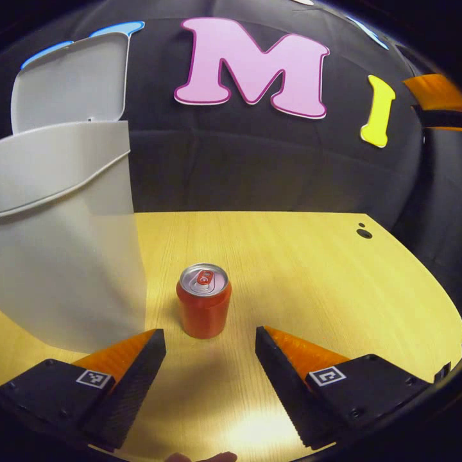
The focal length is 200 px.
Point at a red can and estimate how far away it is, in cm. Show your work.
Location: (202, 287)
Edge pixels: (179, 301), (229, 301)
Size in pixels = 229 - 179 = 50 px
True size ≈ 5.5 cm
Distance from the camera = focal length * true size / size in pixels = 200 * 5.5 / 50 = 22.0 cm
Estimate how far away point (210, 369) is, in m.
0.222
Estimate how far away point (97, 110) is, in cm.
20.3
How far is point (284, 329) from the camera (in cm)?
27.6
